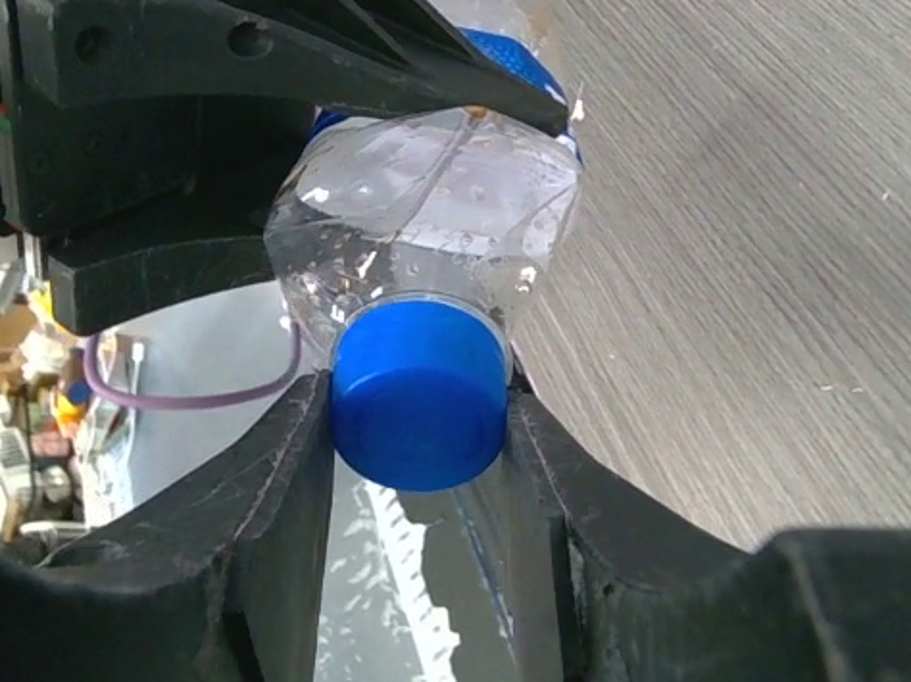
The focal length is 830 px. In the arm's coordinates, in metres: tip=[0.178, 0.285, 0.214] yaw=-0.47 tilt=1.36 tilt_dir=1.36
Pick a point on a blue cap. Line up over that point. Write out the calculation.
Blue cap: pixel (421, 379)
Spot straight below the gripper: (893, 496)
Offset right in the image ≈ 0.017 m, ignoring height (the point only appears left of the landing spot because of the viewpoint)
Offset up in the image ≈ -0.003 m
Image right, in the arm's axes = (cos(yaw), sin(yaw)) = (cos(-0.47), sin(-0.47)) = (0.892, -0.453)
Image up, in the arm's axes = (-sin(yaw), cos(yaw)) = (0.453, 0.892)
Move = offset right * image right + offset up * image up = 0.017 * (0.892, -0.453) + (-0.003) * (0.453, 0.892) = (0.014, -0.010) m
Goal = tip + move = (0.178, 0.285) + (0.014, -0.010) = (0.192, 0.275) m
Length of the move = sqrt(0.014^2 + (-0.010)^2) = 0.017 m
Lined up before the move (within 0.02 m)? 0.017 < 0.02, so yes
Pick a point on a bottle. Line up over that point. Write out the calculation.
Bottle: pixel (427, 198)
Spot straight below the gripper: (893, 496)
Offset right in the image ≈ -0.006 m
Offset up in the image ≈ 0.045 m
Image right, in the arm's axes = (cos(yaw), sin(yaw)) = (cos(-0.47), sin(-0.47)) = (0.892, -0.453)
Image up, in the arm's axes = (-sin(yaw), cos(yaw)) = (0.453, 0.892)
Move = offset right * image right + offset up * image up = -0.006 * (0.892, -0.453) + 0.045 * (0.453, 0.892) = (0.015, 0.043) m
Goal = tip + move = (0.178, 0.285) + (0.015, 0.043) = (0.193, 0.328) m
Length of the move = sqrt(0.015^2 + 0.043^2) = 0.046 m
Lined up before the move (within 0.02 m)? 0.046 >= 0.02, so no
